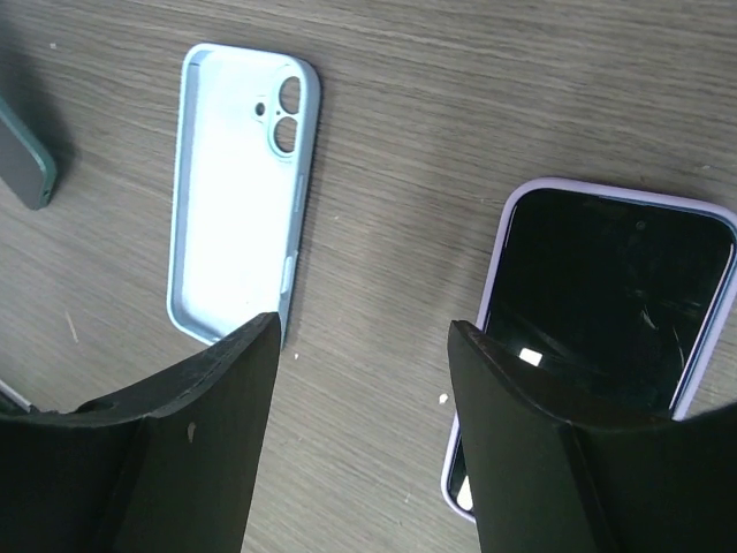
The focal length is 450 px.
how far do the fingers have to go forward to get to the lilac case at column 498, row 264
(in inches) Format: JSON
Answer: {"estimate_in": 1.2}
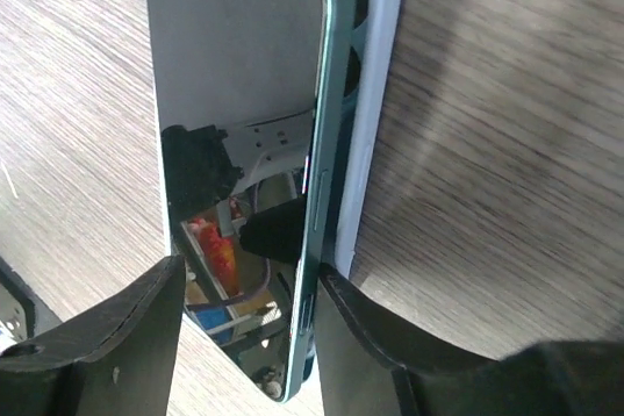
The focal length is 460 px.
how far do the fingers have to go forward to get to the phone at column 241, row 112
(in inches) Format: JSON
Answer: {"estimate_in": 0.8}
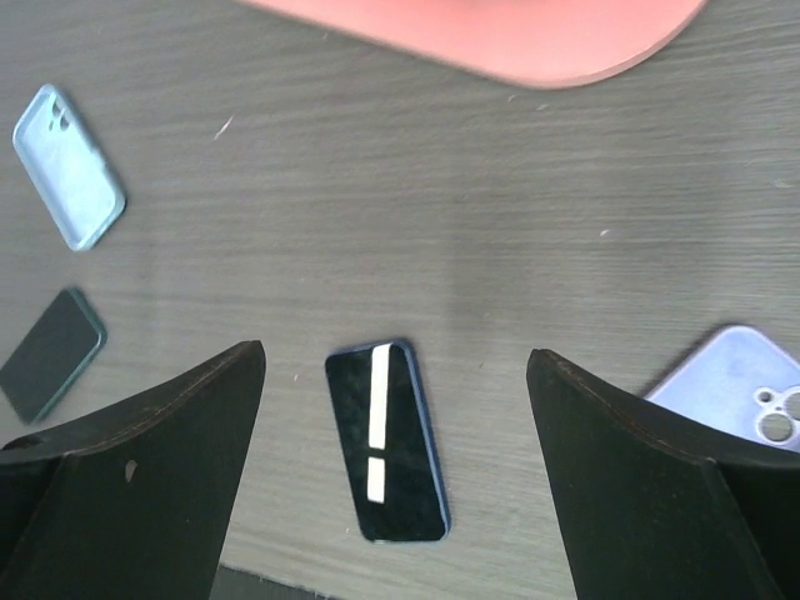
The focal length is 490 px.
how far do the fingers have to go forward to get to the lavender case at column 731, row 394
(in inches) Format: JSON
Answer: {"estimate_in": 2.3}
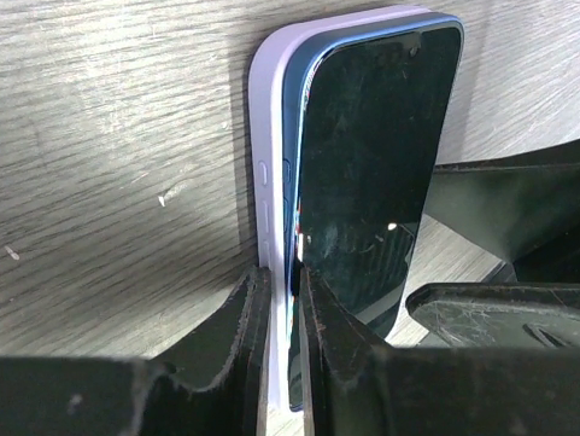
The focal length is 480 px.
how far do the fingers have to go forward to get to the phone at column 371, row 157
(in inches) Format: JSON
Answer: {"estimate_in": 0.9}
